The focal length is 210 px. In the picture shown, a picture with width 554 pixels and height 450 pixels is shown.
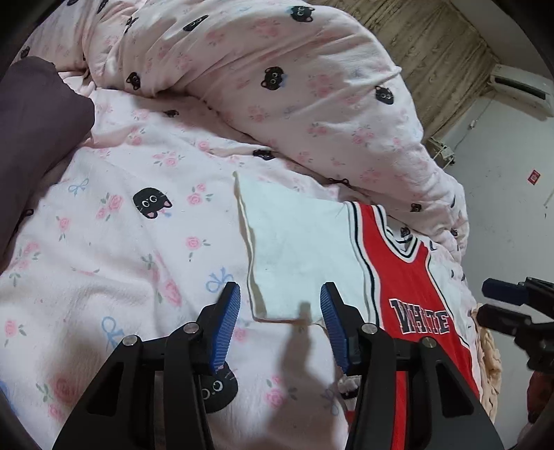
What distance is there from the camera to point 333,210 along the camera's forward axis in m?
0.239

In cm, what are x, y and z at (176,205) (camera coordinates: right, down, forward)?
(-7.5, -2.1, 14.6)

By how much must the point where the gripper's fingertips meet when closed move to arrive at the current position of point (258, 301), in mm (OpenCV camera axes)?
(-11, 5, -9)

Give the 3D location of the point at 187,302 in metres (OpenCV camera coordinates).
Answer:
(-0.045, 0.034, 0.096)

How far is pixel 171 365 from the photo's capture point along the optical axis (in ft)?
0.179

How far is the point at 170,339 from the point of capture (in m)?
0.067

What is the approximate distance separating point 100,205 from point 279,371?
0.474 ft

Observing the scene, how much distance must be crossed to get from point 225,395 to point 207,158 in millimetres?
183

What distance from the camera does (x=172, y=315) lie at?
0.279 feet

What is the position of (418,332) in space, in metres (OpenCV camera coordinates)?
(0.160, 0.112, 0.183)

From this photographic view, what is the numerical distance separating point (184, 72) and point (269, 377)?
32.2cm

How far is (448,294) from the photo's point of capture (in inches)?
11.21

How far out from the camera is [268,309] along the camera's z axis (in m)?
0.121

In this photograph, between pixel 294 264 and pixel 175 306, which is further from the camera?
pixel 294 264

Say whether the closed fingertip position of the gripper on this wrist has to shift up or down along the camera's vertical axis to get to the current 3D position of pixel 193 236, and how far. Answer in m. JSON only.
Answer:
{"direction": "up", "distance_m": 0.033}

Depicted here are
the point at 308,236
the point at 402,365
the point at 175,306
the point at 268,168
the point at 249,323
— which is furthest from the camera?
the point at 268,168

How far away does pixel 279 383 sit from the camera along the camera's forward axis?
9.3 cm

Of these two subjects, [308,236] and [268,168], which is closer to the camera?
[308,236]

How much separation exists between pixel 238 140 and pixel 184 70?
12.8 cm

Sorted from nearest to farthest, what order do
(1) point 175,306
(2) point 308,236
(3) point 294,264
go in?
(1) point 175,306
(3) point 294,264
(2) point 308,236

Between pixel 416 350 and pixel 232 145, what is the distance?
0.252m

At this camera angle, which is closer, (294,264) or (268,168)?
(294,264)

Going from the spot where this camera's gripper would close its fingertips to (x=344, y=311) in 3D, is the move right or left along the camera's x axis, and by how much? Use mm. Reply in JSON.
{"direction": "right", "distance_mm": 32}

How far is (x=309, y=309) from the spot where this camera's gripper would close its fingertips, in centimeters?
2.8

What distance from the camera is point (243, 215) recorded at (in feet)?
0.528

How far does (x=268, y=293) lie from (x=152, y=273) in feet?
0.231

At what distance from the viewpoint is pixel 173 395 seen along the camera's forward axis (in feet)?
0.142
